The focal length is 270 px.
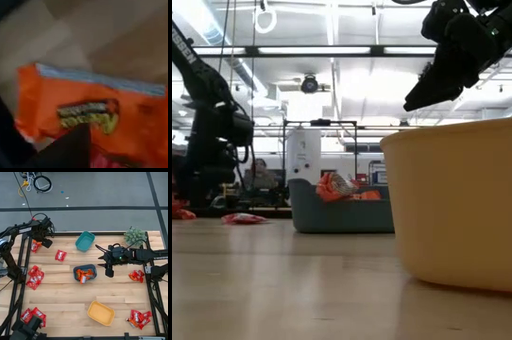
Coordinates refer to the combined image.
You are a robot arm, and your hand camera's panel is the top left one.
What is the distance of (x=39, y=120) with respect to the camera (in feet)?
0.46

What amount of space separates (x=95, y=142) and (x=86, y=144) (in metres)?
0.04

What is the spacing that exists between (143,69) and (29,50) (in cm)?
5.9

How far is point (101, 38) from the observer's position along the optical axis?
0.417 ft

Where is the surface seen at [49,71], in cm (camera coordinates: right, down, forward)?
(-1.7, -0.6, 14.1)

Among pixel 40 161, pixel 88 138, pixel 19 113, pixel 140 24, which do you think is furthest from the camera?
pixel 19 113

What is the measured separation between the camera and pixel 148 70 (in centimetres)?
12.3

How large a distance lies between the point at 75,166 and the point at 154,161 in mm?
57

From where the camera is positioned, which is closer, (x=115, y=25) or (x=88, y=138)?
(x=88, y=138)

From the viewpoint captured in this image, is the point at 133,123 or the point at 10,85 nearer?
the point at 133,123

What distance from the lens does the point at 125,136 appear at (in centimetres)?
12.7

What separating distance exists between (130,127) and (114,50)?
37 mm

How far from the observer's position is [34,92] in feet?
0.47

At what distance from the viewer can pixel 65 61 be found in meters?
0.14

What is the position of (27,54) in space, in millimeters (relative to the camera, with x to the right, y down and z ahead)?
(-28, -15, 146)

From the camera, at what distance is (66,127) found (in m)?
0.14

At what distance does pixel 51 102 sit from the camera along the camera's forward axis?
5.49 inches
